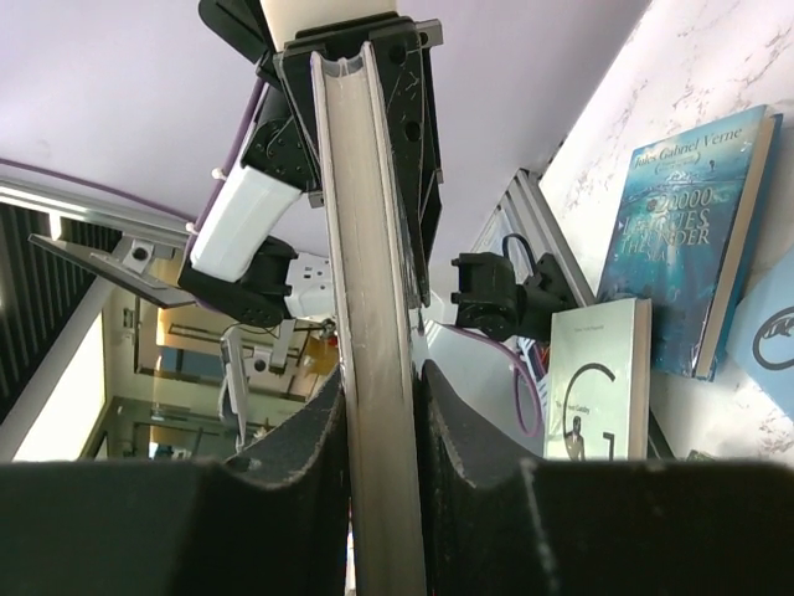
Query: With y growing downward, would a filter keeping objects whose y is greater than the y of the teal book at (x=685, y=232) keep the light blue book at (x=762, y=332)?
Result: Yes
Query: If the left side of the image is trimmed away right up to the gripper, is the light blue book at (x=762, y=332) removed?
Result: No
Query: From the camera's view, to sweep the teal book at (x=685, y=232) away from the gripper, do you sweep to the left?
Result: No
Query: Measuring distance in pixels from the image's bottom edge, which of the teal book at (x=685, y=232) or the light blue book at (x=762, y=332) is closer?
Result: The light blue book
